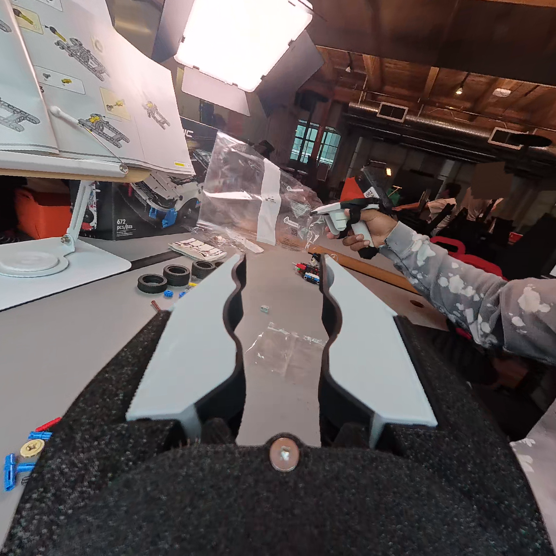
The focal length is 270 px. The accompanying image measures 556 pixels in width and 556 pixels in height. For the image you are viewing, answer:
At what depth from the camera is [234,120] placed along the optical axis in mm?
730

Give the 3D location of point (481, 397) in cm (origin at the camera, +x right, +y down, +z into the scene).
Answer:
(36.5, 21.5, 46.0)

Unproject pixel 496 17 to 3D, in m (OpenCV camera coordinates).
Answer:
(2.423, -2.867, 2.941)

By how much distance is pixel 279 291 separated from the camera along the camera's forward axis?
1.778ft

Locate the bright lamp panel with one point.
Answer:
(242, 26)

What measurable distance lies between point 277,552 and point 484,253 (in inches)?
175.57

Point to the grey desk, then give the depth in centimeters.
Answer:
(54,337), 29.7 centimeters

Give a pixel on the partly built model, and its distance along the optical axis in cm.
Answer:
(307, 272), 62.5 cm

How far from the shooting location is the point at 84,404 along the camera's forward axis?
6.5 centimetres

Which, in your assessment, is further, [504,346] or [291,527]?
[504,346]

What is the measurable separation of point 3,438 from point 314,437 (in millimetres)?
253

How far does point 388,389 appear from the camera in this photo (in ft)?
0.22

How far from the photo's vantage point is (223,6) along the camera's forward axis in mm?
516

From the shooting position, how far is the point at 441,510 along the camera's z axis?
4.3 centimetres

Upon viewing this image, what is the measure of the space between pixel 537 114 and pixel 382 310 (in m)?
7.11

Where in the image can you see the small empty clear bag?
[285, 346]

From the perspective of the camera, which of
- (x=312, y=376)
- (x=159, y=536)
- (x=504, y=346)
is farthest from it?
(x=504, y=346)

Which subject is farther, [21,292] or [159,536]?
[21,292]

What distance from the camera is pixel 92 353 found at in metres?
0.29

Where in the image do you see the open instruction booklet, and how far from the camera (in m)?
(71, 80), 0.349 m

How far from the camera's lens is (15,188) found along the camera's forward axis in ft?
5.97

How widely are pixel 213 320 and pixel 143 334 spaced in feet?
0.07
